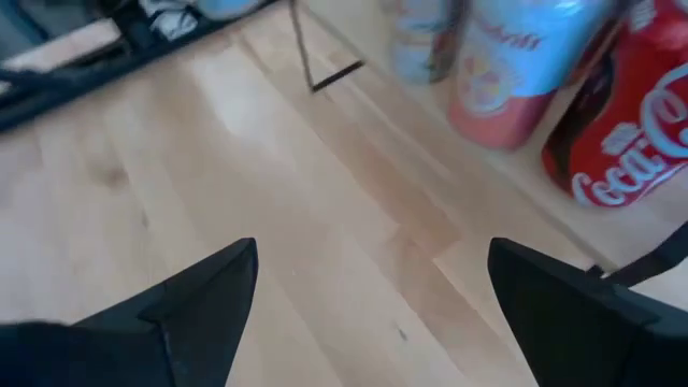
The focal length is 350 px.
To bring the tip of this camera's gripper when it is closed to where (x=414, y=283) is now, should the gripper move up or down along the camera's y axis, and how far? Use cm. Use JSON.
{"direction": "down", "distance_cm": 7.4}

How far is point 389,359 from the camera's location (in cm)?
32.0

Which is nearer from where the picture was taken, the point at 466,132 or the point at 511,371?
the point at 466,132

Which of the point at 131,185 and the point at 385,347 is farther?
the point at 131,185

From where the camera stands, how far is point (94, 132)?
513mm

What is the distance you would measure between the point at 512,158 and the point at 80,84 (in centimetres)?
62.8

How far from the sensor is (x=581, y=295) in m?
0.07

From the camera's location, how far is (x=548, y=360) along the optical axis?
8.2 centimetres

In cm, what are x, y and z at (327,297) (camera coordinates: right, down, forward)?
(-1.6, 10.7, 35.5)

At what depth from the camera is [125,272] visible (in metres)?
0.39

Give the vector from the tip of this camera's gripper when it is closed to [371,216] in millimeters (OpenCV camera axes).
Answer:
(22, 9, 287)

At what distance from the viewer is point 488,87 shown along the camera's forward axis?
0.21 meters

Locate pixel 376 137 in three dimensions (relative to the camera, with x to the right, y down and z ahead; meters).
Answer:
(0.044, -0.071, 0.453)

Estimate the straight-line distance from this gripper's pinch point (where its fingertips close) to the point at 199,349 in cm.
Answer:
5.7

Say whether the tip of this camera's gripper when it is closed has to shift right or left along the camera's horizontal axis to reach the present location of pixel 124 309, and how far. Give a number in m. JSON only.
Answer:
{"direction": "left", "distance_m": 0.050}

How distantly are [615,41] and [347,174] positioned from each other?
29.8cm

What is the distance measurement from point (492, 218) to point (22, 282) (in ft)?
1.77

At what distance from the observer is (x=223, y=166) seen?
456 mm

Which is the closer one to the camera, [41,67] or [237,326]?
[237,326]

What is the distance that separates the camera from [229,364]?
0.09 m

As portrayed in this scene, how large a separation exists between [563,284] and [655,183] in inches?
6.43

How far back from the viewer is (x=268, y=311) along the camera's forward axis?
1.163 feet

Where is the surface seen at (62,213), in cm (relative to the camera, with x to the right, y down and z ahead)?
(-35.9, 2.7, 44.3)

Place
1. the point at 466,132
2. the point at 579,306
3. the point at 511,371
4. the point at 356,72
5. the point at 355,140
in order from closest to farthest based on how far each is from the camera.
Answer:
the point at 579,306 < the point at 466,132 < the point at 511,371 < the point at 355,140 < the point at 356,72

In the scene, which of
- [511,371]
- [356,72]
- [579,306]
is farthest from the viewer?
[356,72]

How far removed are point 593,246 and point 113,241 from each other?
474mm
